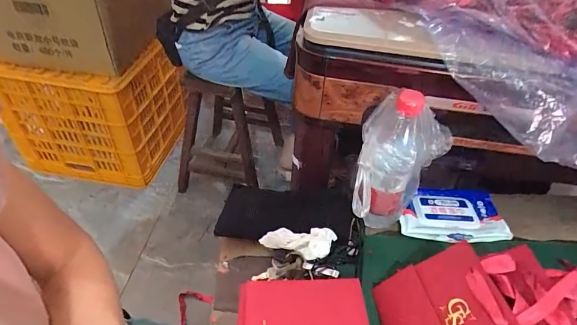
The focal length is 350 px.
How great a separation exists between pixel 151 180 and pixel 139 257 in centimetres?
28.8

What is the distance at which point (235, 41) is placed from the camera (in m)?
0.893

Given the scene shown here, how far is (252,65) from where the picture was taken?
901mm

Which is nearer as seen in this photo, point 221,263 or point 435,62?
point 435,62

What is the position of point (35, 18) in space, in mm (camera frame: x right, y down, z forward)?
(-647, -367, 895)

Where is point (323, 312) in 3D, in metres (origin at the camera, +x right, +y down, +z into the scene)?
(0.040, 0.171, 0.401)

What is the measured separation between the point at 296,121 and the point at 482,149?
0.880ft

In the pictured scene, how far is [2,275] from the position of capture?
0.262m

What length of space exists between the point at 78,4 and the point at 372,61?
0.832 metres

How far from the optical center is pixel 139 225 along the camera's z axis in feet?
3.595

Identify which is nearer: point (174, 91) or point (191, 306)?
point (191, 306)

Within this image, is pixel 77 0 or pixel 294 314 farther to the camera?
pixel 77 0

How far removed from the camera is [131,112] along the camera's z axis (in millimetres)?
1104

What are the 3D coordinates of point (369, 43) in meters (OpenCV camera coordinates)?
(0.095, -0.140, 0.412)

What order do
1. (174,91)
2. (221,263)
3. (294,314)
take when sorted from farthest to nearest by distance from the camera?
1. (174,91)
2. (221,263)
3. (294,314)

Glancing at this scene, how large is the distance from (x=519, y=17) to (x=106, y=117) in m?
1.020

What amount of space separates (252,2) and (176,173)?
619 millimetres

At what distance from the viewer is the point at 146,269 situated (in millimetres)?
1002

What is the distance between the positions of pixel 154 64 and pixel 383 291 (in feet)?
3.495

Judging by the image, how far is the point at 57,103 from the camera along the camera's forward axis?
1.020 m

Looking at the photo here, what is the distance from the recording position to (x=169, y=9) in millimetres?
912

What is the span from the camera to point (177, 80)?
117.1 cm

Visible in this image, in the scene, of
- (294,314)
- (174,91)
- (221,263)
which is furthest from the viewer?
(174,91)
